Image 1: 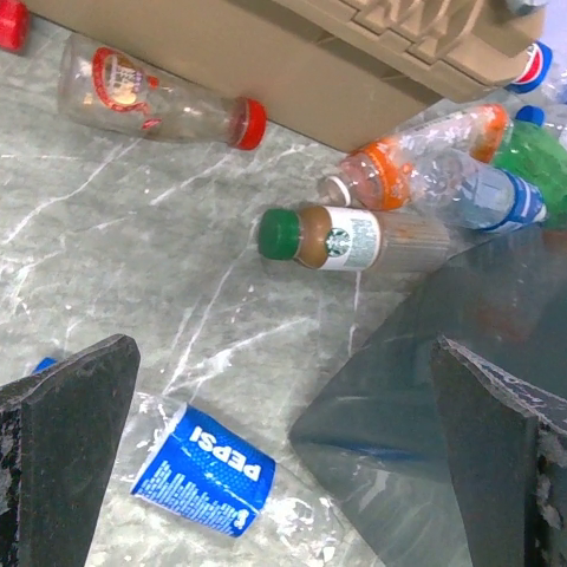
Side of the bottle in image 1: left.
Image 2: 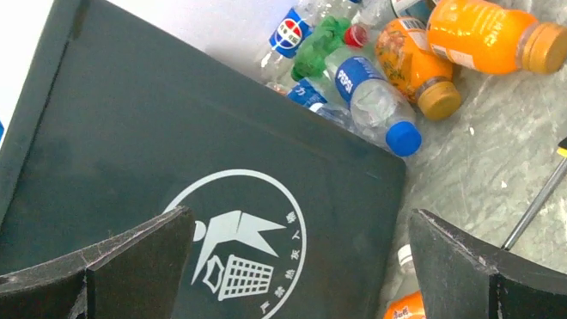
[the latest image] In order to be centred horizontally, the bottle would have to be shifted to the left.
